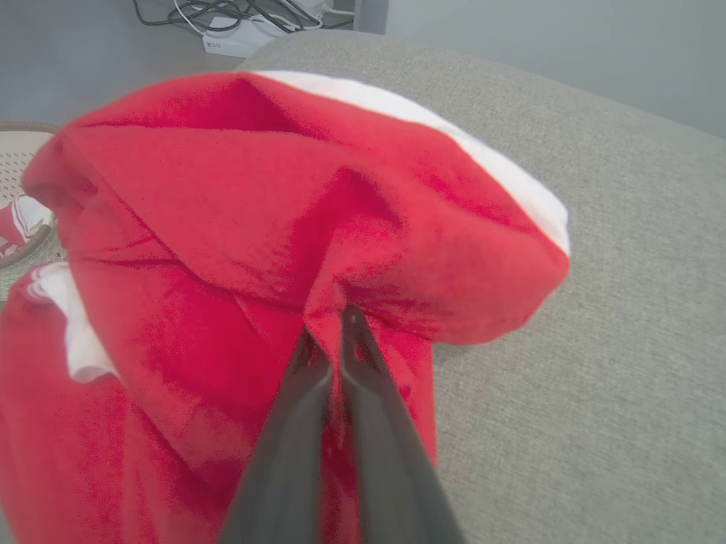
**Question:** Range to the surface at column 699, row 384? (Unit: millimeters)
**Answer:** I'd say 169 millimeters.

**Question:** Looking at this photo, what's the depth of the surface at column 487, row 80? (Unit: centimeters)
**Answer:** Approximately 26.8 centimeters.

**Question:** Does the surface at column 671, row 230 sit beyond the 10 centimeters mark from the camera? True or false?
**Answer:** True

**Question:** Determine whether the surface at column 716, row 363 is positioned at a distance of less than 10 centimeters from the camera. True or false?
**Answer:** False

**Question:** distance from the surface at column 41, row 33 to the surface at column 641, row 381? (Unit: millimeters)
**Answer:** They're about 1401 millimeters apart.

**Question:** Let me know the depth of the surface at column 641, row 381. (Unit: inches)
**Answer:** Somewhere near 6.6 inches.

